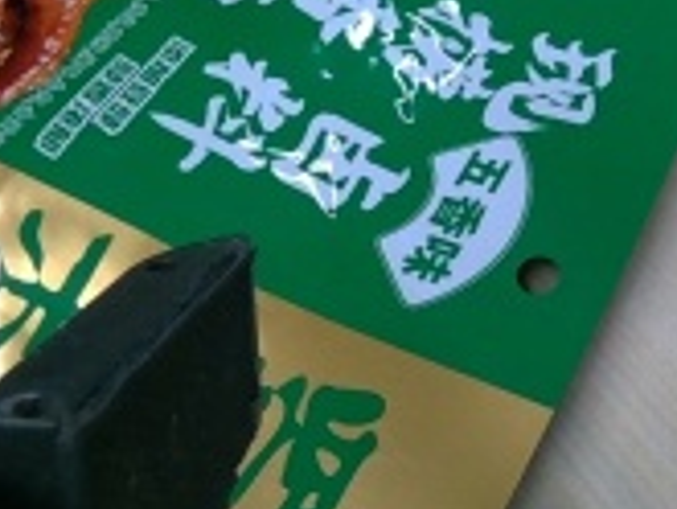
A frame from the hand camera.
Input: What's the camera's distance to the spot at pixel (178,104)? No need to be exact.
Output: around 192 millimetres
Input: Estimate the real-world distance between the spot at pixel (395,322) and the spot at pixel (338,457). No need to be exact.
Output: around 26 millimetres
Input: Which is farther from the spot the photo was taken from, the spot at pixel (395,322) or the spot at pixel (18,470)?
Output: the spot at pixel (395,322)
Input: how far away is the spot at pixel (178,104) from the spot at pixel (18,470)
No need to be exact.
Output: around 132 millimetres
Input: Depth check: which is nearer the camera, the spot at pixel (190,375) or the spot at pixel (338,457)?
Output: the spot at pixel (190,375)
